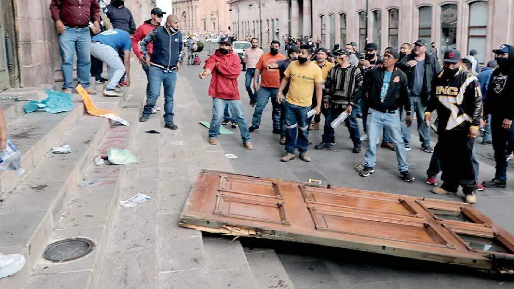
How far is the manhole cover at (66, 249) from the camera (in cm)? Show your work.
Endpoints: (42, 254), (95, 244)
Real size ≈ 37.9 cm
Size in the image = √((95 − 42)² + (254 − 244)²) = 54 px
Focal length ≈ 510 px
Depth = focal length × real size / size in the image = 510 × 37.9 / 54 = 357.9 cm
